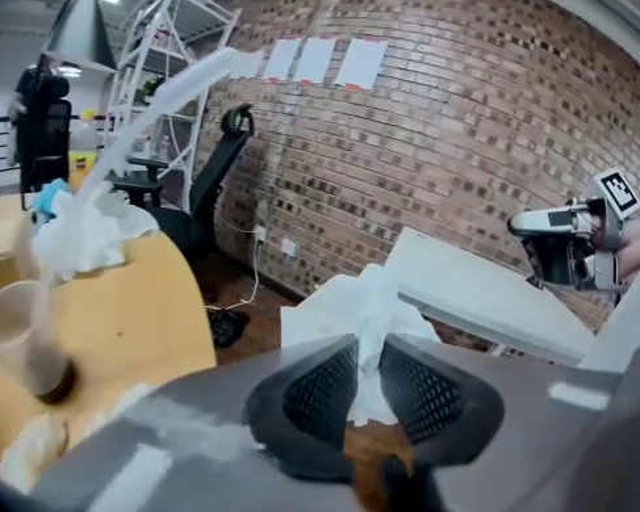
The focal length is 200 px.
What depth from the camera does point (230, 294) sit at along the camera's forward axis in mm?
1320

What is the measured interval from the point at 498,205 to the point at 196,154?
7.210 feet

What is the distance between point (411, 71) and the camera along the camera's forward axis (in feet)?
2.14

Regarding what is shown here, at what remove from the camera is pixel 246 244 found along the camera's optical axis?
1.47 m

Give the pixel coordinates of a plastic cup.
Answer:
(17, 332)

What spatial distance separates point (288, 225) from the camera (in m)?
1.24

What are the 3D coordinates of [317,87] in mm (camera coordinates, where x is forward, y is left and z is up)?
(899, 57, 941)

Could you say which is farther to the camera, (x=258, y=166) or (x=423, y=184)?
(x=258, y=166)

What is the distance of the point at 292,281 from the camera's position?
4.465 feet

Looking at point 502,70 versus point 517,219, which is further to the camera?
point 502,70

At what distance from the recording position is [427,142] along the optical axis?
739 millimetres

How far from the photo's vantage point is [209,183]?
2.714 ft

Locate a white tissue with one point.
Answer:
(359, 314)

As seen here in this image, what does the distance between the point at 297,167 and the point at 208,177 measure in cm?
48.5

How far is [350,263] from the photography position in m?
1.12

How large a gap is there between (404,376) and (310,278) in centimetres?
120.5

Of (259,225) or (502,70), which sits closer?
(502,70)

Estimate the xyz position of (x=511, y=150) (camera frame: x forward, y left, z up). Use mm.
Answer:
(555, -846, 471)

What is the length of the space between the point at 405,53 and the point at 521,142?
0.73 m
